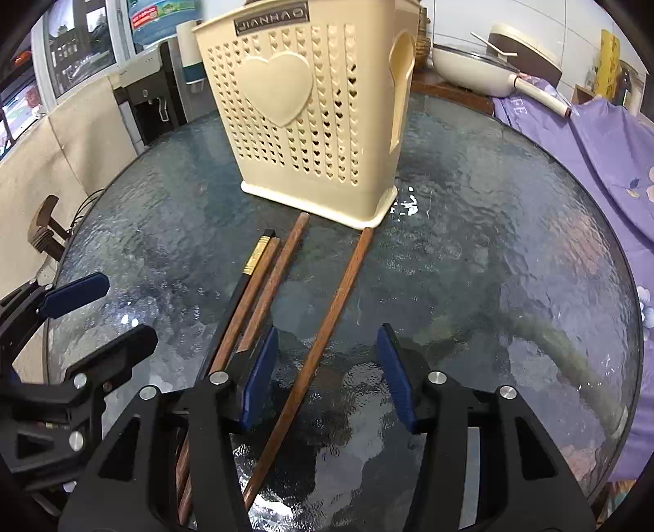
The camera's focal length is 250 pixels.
Distance of the spot at x=456, y=134 from the lens? A rough figure will do.
Estimated at 292 mm.
Depth of the spot at x=466, y=232 from the viewer? A rough figure will do.
I'd say 173 mm.
What's the depth of the spot at x=453, y=194 in this frame? A rough figure will do.
203 mm, roughly.
If you measured straight from the spot at x=456, y=134 to the spot at x=450, y=196 with a ruler, what would you get? A rough figure will do.
Straight line: 173 mm.
Looking at this photo, what's the depth of the spot at x=450, y=196? A rough figure will do.
That's 200 mm.
depth from camera for the spot at x=245, y=468
A rough figure will do.
I'd say 88 mm.
